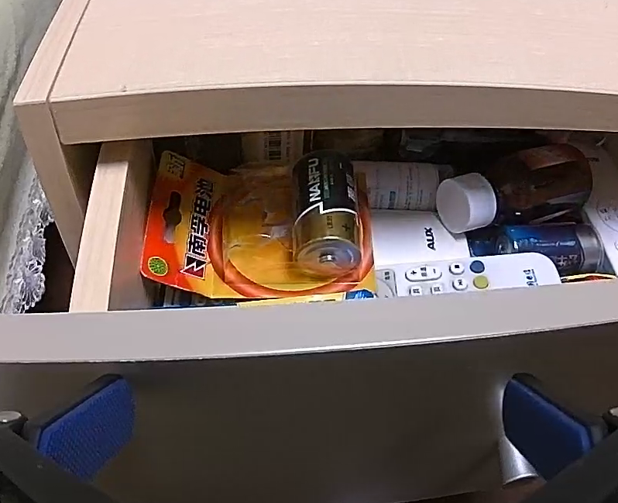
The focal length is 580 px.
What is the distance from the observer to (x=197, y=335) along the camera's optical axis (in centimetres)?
13.5

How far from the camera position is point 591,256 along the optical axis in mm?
307

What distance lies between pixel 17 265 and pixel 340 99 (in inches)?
17.78

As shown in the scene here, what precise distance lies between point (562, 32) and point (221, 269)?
8.09 inches

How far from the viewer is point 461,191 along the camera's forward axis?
0.977ft

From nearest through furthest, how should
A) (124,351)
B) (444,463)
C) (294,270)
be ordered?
(124,351), (444,463), (294,270)

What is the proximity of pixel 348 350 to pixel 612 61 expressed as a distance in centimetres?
20.5

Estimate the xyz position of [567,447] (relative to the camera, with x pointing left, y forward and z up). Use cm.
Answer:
(-4.8, 9.6, -3.7)

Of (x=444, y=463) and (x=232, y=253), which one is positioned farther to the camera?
(x=232, y=253)

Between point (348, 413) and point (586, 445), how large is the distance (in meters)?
0.078

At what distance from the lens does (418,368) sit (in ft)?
0.473

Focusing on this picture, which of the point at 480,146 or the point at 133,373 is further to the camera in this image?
the point at 480,146

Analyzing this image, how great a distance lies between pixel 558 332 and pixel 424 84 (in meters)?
0.115

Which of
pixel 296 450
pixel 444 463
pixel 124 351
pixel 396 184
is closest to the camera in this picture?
pixel 124 351

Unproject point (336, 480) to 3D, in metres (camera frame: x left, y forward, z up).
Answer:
(-0.009, 0.193, -0.081)

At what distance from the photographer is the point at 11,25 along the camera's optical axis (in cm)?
49.3

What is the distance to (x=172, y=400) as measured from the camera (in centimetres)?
14.4

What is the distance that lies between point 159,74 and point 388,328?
13.7 centimetres

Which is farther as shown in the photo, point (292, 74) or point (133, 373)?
point (292, 74)

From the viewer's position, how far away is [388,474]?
0.640 ft

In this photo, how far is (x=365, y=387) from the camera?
0.484ft

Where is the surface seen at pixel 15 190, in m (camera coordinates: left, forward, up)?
(0.310, 0.552, 0.063)

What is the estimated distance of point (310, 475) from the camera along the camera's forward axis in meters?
0.188
